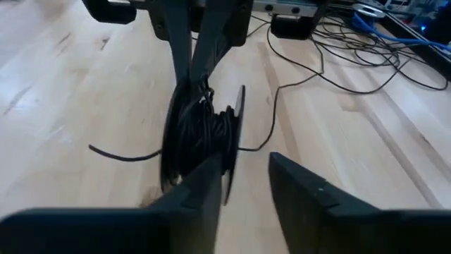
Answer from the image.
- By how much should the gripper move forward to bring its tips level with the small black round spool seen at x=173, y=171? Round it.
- 1 cm
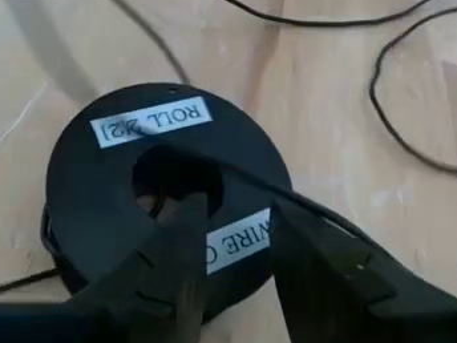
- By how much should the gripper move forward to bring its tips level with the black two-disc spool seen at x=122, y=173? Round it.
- 1 cm
